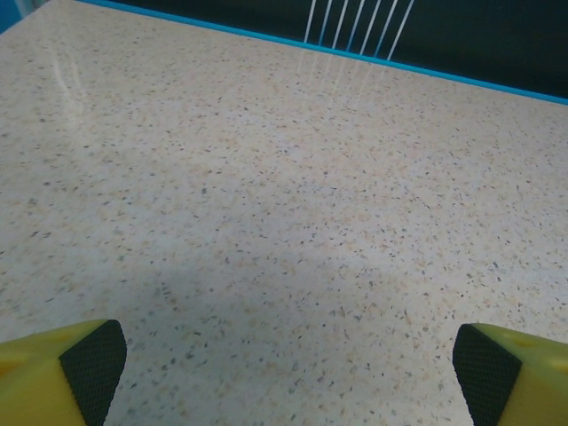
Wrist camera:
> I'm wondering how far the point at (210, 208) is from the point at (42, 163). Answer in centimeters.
11.8 centimeters or so.
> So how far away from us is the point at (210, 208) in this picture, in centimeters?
Close to 23.1 centimeters.
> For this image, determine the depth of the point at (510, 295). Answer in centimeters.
It's about 22.8 centimeters away.
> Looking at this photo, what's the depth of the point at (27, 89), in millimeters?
275 millimeters from the camera.
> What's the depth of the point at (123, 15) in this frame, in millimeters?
It's roughly 382 millimeters from the lens.
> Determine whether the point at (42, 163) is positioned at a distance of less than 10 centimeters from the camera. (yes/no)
No
